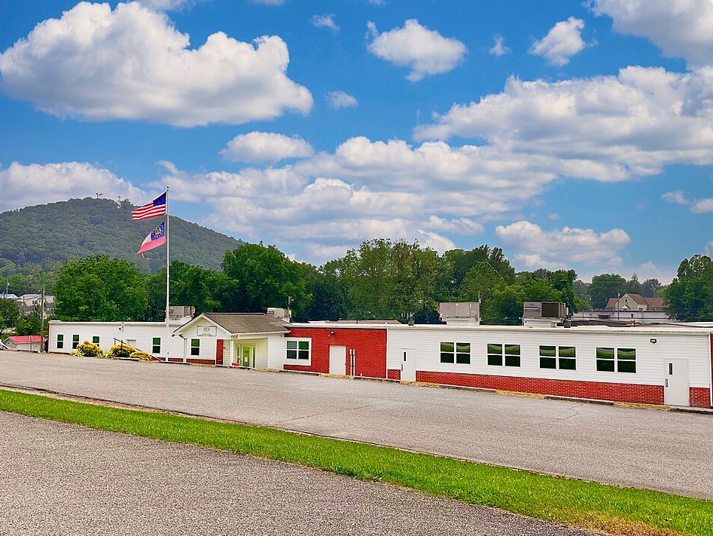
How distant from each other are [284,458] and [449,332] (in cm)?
2326

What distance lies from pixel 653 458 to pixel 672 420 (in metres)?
7.61

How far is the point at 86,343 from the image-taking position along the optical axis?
147 feet

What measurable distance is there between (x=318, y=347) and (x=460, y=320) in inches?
579

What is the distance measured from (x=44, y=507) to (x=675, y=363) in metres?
26.6

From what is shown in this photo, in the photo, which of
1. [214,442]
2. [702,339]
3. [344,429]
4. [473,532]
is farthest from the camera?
[702,339]

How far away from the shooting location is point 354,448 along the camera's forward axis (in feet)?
44.6

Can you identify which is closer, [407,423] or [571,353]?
[407,423]

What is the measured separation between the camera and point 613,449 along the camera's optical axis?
15752 millimetres

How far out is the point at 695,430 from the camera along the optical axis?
63.1ft

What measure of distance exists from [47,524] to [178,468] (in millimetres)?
3025

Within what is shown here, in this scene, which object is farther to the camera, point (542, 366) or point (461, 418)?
point (542, 366)

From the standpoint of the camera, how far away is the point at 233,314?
43256 mm

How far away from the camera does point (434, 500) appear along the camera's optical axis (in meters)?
9.55

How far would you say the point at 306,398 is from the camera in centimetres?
2337

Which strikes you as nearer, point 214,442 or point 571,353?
point 214,442

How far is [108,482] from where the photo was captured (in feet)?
31.5

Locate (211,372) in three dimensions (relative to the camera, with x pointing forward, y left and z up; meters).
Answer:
(31.17, 6.96, -5.00)

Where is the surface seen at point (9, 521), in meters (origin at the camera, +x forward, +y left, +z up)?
(7.79, 4.18, -3.05)

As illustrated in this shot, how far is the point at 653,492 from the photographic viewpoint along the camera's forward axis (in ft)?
37.3

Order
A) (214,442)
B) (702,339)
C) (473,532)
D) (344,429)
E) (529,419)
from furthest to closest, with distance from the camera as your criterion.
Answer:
(702,339), (529,419), (344,429), (214,442), (473,532)

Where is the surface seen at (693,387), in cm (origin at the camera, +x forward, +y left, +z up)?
(2765, -1428, -506)

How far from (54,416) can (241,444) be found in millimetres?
5130
